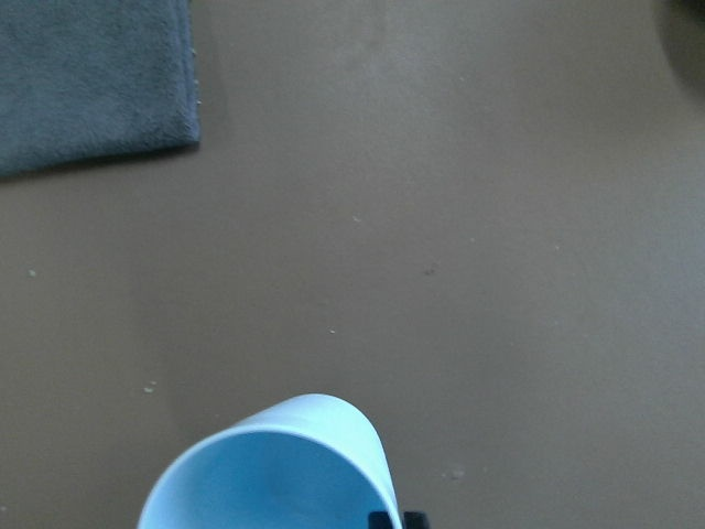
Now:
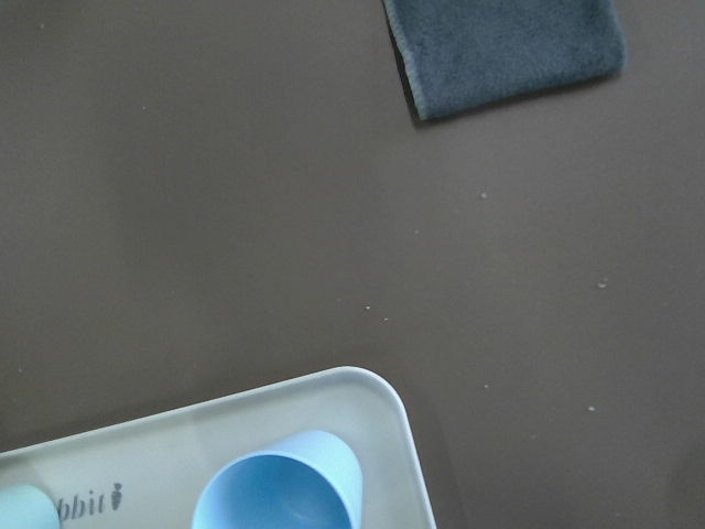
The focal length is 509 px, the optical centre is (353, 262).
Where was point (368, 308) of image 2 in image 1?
out of view
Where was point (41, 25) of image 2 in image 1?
out of view
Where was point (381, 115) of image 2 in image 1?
out of view
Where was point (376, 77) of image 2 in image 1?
out of view
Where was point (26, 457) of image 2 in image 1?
out of view
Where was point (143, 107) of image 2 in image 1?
out of view
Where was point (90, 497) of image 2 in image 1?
out of view
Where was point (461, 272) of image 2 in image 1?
[66, 335]
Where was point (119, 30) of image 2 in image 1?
out of view
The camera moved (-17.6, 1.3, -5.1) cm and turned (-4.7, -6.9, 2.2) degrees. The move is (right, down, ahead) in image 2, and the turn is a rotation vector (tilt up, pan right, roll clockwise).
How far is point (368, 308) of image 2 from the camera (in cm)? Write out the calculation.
Match in image 1: out of view, so can't triangulate
Estimated depth ≈ 32.7 cm
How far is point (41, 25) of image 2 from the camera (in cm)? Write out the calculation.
Match in image 1: out of view, so can't triangulate
Estimated depth ≈ 38.2 cm
